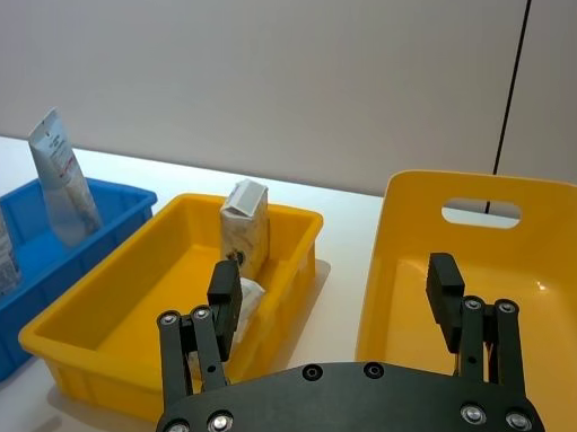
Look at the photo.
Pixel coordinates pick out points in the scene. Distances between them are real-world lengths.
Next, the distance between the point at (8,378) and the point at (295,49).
approx. 19.0 in

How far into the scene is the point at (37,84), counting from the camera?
approx. 30.7 in

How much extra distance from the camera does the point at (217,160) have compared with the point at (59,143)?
approx. 11.0 in

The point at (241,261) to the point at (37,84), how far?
approx. 22.6 in

